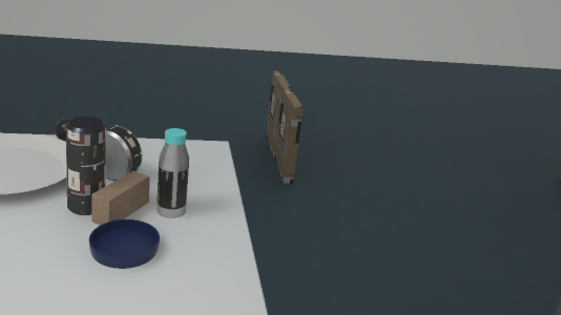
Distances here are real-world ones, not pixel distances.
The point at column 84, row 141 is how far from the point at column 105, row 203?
8.9 centimeters.

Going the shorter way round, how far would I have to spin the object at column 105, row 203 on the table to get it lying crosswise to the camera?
65 deg.

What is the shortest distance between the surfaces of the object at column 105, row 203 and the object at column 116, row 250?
0.6 centimeters.

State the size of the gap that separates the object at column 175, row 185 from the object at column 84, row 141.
7.5 centimeters.

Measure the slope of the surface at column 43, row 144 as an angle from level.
27 deg.

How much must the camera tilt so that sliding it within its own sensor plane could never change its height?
65 deg.

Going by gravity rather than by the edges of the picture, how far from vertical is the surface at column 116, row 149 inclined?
0 deg.

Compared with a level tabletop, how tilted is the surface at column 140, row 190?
90 deg.

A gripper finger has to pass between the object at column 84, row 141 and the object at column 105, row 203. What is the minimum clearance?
0.7 centimeters.

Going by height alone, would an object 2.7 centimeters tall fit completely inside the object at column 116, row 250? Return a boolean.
False

